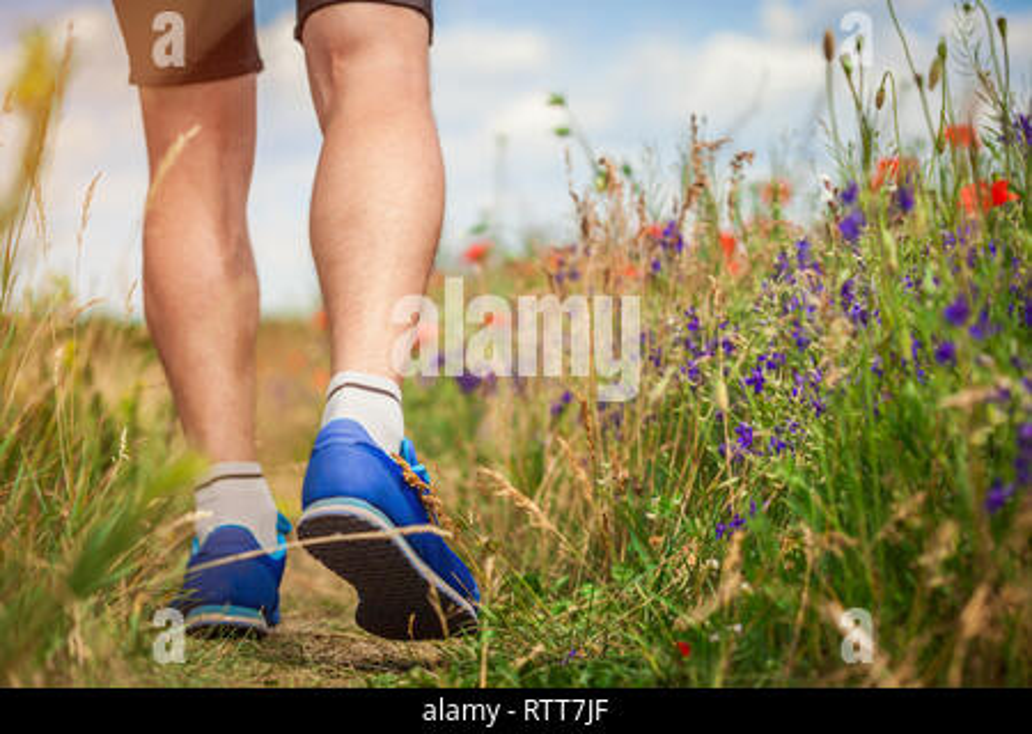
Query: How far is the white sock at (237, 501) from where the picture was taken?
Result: Approximately 1302 millimetres
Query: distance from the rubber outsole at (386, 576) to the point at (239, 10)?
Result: Approximately 590 millimetres
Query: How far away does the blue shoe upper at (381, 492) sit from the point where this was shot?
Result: Approximately 1145 millimetres
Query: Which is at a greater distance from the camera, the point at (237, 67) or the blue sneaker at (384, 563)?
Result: The point at (237, 67)
